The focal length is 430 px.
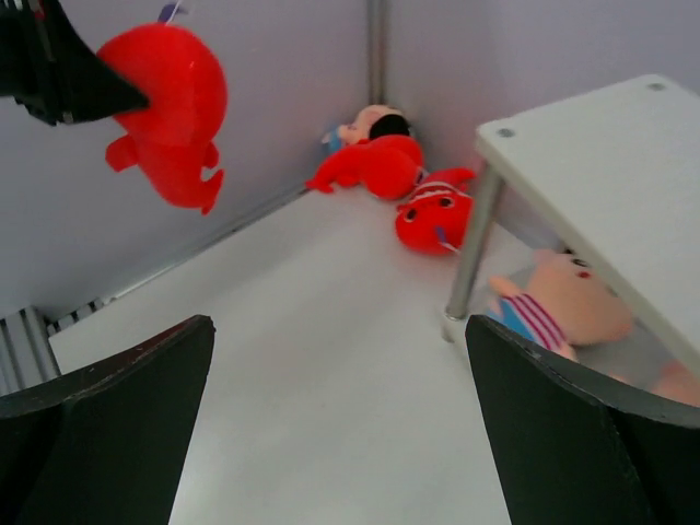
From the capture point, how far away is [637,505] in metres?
0.066

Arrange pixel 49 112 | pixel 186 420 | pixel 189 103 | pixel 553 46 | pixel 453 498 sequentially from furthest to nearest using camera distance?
pixel 553 46
pixel 453 498
pixel 189 103
pixel 49 112
pixel 186 420

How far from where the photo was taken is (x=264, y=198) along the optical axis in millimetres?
854

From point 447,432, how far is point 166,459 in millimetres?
491

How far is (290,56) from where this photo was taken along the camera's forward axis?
70.3 centimetres

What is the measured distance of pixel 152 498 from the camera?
0.104 metres

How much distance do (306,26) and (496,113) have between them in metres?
0.334

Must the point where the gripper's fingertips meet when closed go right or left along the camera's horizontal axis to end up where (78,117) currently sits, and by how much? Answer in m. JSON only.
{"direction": "left", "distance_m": 0.226}

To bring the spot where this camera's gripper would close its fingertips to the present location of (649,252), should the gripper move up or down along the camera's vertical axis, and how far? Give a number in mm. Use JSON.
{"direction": "up", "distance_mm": 29}

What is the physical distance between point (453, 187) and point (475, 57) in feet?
0.654

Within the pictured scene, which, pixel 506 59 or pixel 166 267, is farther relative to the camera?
pixel 166 267

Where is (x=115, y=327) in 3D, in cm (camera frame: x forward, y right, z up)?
(66.0, -36.4, -9.5)

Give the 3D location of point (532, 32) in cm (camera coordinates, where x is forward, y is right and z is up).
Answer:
(55.3, 23.8, 30.5)

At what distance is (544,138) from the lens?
1.128 feet

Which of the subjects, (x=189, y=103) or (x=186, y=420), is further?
(x=189, y=103)

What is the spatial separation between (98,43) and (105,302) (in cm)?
39.5

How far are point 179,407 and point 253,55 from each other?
2.174ft

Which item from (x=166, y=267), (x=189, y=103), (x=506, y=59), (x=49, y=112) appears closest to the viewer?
(x=49, y=112)

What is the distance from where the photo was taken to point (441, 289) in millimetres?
676

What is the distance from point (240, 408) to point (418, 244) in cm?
35.6

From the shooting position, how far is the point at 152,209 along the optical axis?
28.33 inches

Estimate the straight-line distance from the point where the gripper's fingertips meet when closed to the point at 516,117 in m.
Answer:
0.297

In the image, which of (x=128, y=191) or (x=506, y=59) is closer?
(x=506, y=59)

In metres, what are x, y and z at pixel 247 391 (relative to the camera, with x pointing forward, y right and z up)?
(0.588, -0.140, -0.172)

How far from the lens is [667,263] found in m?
0.265

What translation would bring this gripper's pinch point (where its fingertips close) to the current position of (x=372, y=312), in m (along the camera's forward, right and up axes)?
(0.507, 0.038, -0.050)

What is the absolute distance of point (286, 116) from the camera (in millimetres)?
775
